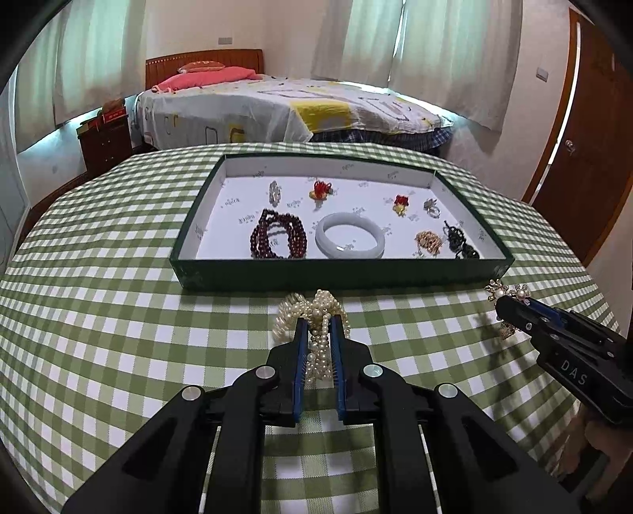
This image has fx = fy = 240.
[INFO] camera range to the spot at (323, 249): 22.2 cm.
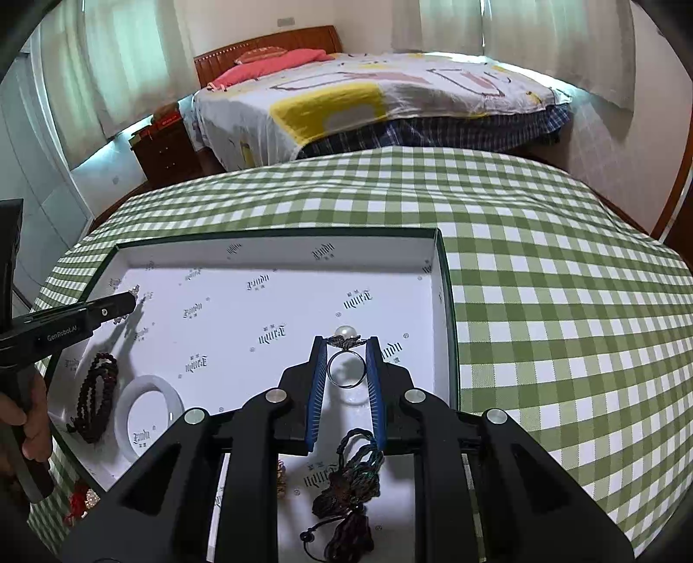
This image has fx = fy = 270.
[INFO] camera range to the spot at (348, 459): 11.1 cm.
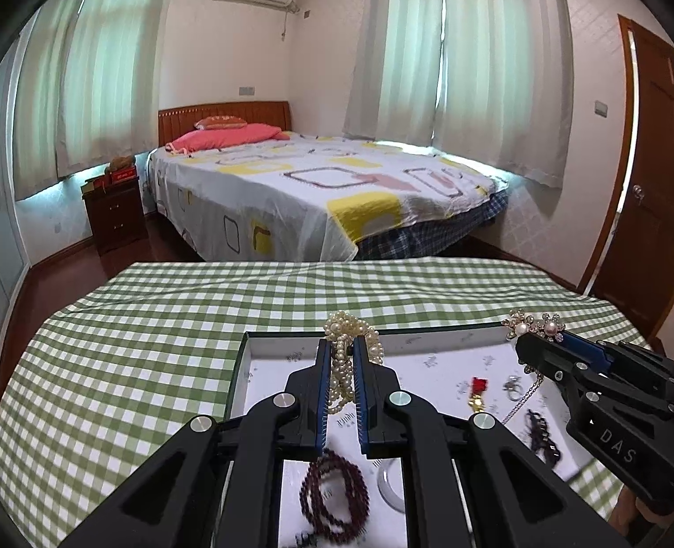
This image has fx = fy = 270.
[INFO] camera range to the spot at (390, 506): 14.8 cm.
